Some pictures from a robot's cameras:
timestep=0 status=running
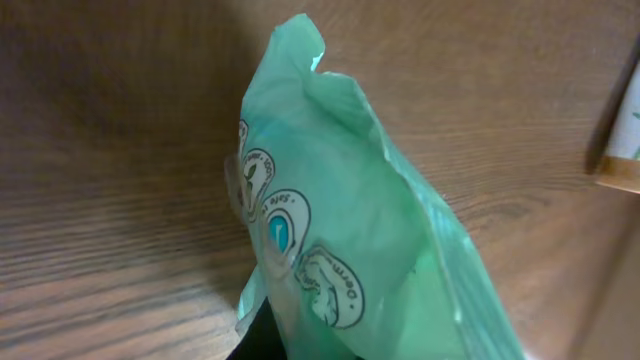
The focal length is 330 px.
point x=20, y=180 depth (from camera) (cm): 7.8
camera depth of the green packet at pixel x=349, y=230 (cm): 6.2
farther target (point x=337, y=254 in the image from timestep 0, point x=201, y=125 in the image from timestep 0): point x=201, y=125 in the image from timestep 0
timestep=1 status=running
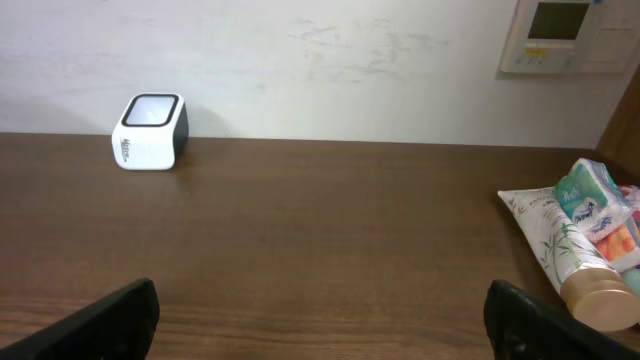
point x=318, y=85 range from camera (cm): 57.6
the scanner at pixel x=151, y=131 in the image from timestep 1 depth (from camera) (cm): 48.3
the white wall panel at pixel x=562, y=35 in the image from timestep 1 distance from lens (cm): 52.0
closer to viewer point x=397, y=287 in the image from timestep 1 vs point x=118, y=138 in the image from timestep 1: point x=397, y=287 in the image from timestep 1
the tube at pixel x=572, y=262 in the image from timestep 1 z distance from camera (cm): 29.4
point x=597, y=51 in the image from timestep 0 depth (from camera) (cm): 22.9
